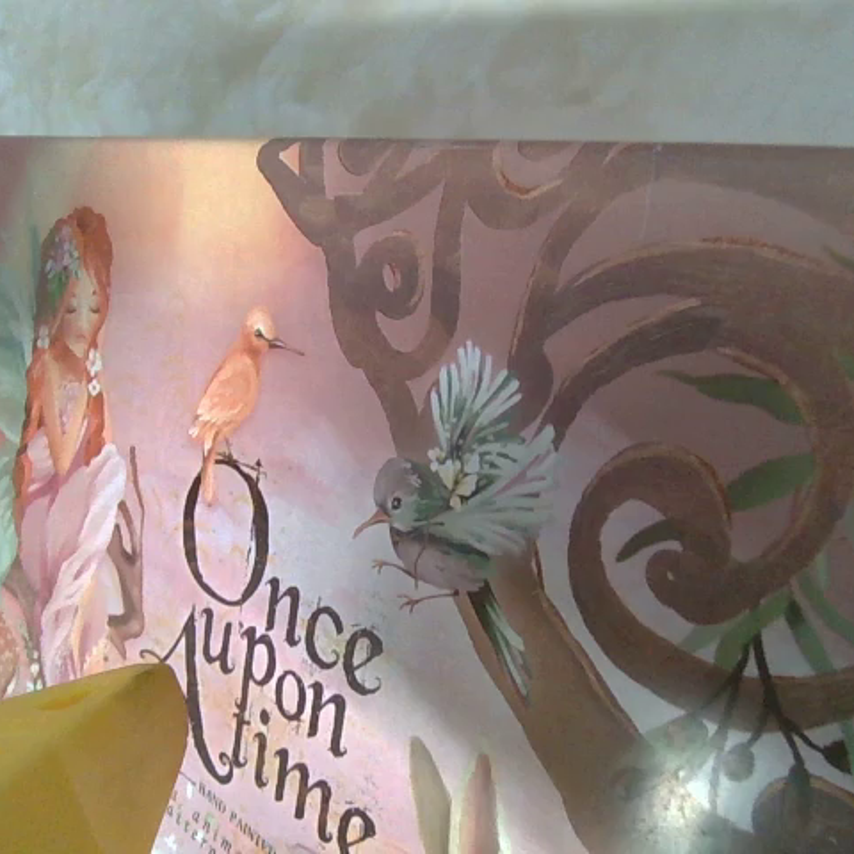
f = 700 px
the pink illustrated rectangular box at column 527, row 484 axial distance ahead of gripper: 7 mm
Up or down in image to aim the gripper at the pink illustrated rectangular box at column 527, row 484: Up
